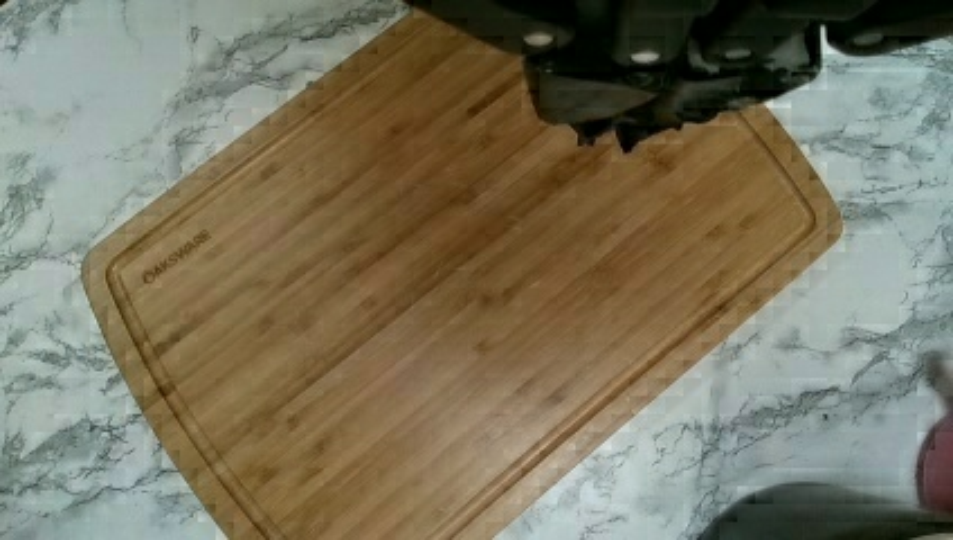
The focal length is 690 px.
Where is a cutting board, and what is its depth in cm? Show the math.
Pixel: (450, 304)
Edges: (317, 82), (592, 449)
Apparent size = sqrt((592 - 317)**2 + (449 - 82)**2) = 459 px
Actual size ~ 29.7 cm
Distance from the camera = focal length * actual size / apparent size = 690 * 29.7 / 459 = 44.6 cm
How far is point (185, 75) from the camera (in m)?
0.473
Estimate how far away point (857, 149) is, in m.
0.461
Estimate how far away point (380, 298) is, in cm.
43.1
